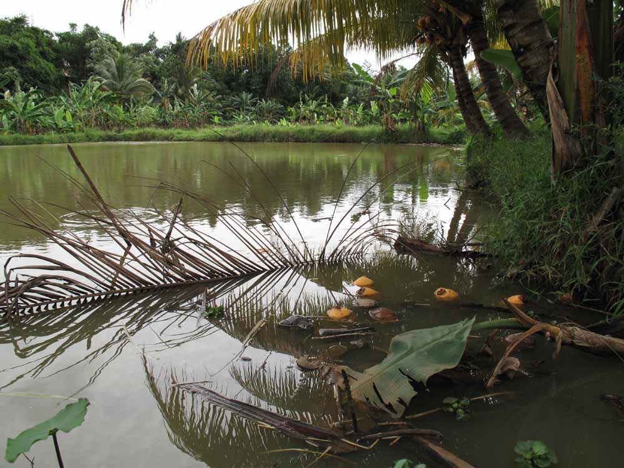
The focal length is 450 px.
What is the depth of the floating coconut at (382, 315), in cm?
237.7
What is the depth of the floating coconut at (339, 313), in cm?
241.0
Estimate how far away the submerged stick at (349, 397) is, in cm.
144.9
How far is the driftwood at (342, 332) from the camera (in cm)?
218.0
